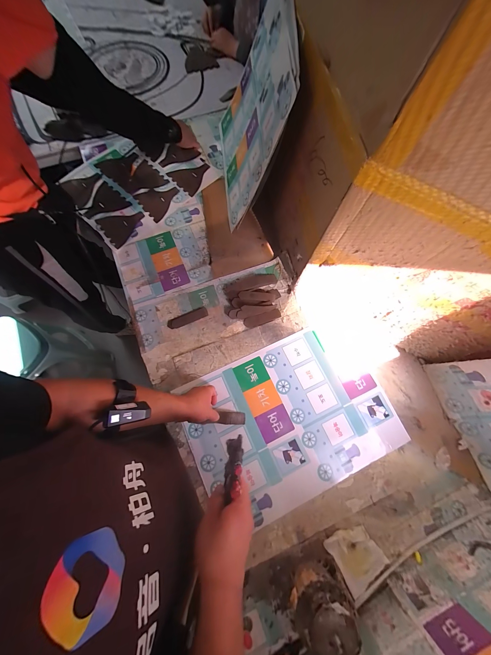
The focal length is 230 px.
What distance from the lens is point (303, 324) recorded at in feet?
2.183

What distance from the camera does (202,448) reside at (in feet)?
1.884

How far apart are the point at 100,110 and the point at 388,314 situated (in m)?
0.900

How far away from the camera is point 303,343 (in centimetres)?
65.3

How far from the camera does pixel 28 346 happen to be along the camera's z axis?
0.951 m

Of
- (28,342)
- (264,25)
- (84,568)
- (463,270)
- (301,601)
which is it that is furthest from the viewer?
(28,342)

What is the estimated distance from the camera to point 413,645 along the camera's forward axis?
0.403 m

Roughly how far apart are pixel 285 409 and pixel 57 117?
1.326 metres

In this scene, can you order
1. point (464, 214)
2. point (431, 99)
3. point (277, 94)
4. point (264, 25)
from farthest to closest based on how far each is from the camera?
point (264, 25), point (277, 94), point (464, 214), point (431, 99)

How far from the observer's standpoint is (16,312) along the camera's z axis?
136.9 cm

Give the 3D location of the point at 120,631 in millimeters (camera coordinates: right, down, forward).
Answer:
(-115, 279, 210)

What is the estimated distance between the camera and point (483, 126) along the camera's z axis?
247 mm

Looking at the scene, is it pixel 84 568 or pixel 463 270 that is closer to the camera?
pixel 84 568

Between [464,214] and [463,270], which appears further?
[463,270]

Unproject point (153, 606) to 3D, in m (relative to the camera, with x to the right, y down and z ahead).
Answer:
(-0.100, 0.302, 0.248)

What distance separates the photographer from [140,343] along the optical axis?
0.653 meters

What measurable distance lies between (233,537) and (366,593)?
428 millimetres

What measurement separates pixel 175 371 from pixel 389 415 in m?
0.580

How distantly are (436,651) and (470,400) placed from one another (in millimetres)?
467

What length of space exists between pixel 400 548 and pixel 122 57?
208.1 cm

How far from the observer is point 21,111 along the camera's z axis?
2.623 ft

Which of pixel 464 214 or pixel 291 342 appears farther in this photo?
pixel 291 342

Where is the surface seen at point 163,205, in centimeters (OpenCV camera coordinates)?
(-28.5, -42.4, 79.5)
